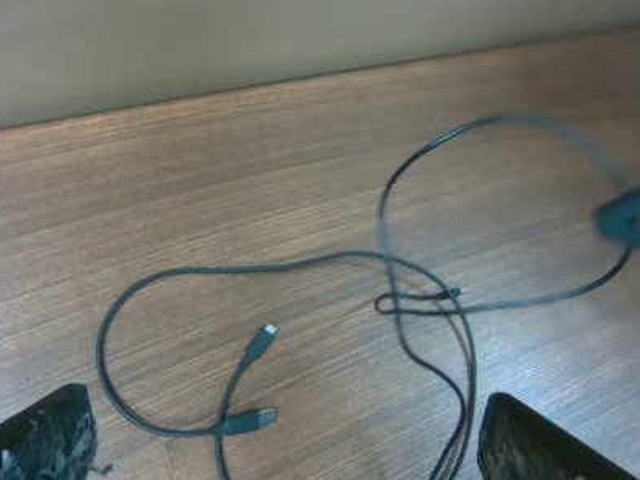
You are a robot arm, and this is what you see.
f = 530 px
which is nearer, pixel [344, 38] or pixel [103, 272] Pixel [103, 272]
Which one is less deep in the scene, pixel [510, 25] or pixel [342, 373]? Pixel [342, 373]
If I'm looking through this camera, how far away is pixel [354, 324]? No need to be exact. 18 inches
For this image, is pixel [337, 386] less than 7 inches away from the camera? No
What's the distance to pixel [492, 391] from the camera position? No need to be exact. 18 inches
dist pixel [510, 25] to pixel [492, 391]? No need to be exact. 17 inches
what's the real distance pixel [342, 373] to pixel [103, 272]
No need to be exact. 8 inches
